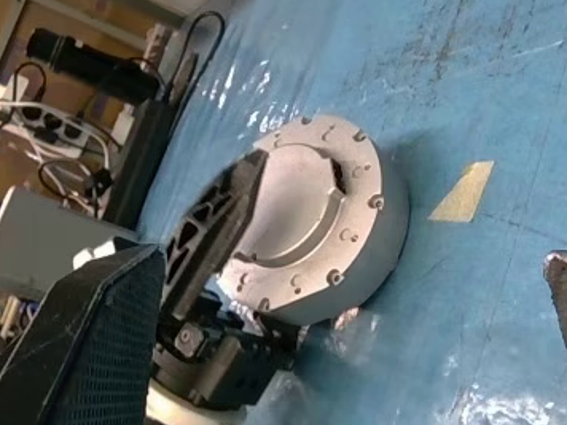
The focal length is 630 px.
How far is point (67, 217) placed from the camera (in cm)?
79.9

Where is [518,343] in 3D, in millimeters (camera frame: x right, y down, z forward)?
(69, 39, 185)

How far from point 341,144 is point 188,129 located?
58.2cm

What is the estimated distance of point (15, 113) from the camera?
106.5cm

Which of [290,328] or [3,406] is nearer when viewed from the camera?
[3,406]

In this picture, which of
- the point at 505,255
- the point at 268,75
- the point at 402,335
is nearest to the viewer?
the point at 505,255

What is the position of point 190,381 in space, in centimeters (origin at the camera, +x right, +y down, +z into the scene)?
(-4.0, 7.4, 27.5)

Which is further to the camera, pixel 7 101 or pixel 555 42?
pixel 7 101

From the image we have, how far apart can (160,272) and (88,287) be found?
2.3cm

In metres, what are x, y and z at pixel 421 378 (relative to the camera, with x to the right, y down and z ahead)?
(0.048, 0.058, 0.219)

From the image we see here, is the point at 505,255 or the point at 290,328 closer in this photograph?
the point at 505,255

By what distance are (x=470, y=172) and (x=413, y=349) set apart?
0.069 m

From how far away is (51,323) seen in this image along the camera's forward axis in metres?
0.073

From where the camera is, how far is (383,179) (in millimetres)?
252

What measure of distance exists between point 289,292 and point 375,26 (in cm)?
19.4

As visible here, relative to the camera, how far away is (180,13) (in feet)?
3.890

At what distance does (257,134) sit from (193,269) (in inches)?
11.30

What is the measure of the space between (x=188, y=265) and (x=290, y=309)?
0.047m

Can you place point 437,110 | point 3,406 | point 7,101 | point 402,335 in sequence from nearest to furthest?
1. point 3,406
2. point 402,335
3. point 437,110
4. point 7,101

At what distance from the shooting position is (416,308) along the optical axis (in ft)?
0.773

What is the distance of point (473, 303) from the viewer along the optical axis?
20.9 cm

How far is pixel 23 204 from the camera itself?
776mm

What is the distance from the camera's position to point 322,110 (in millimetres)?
410
